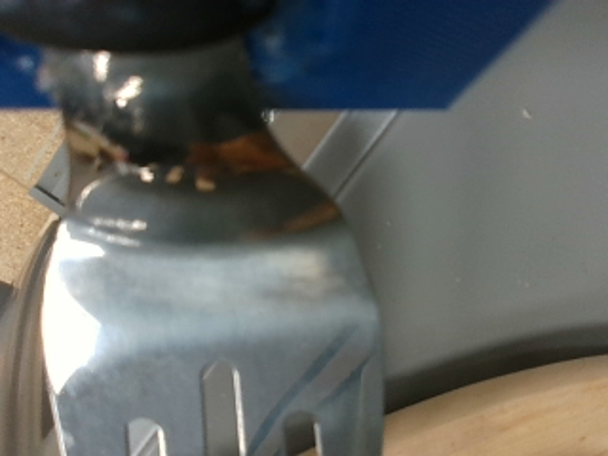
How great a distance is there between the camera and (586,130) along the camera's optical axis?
0.124 meters

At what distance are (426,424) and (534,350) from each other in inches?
1.41

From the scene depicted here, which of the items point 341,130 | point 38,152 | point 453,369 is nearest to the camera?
point 341,130

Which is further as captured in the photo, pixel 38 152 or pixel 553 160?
pixel 38 152

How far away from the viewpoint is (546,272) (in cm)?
13.5

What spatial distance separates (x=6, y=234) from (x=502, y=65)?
1.089 feet

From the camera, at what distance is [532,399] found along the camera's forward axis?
12.3 cm

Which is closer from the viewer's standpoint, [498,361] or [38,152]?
[498,361]

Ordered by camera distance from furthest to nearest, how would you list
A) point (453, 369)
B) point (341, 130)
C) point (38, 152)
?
point (38, 152) → point (453, 369) → point (341, 130)

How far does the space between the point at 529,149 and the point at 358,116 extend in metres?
0.038

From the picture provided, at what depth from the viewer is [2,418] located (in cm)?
18.2

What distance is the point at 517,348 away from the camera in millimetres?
140

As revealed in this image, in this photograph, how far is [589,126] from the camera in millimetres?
124

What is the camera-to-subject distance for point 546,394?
0.123m

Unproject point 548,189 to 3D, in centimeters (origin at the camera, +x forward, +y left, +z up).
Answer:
(12.8, -5.1, 0.8)

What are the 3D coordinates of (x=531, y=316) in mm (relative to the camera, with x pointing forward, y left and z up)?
(138, -51, -21)

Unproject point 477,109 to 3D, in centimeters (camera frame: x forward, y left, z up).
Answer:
(12.0, -3.4, 2.4)

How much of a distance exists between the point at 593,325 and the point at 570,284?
14 mm

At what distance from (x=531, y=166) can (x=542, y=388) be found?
4.7cm

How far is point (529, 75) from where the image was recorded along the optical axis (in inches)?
4.67

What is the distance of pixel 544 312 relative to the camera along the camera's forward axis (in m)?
0.138

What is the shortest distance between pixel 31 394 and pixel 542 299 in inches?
5.87

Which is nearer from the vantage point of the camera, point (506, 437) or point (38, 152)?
point (506, 437)
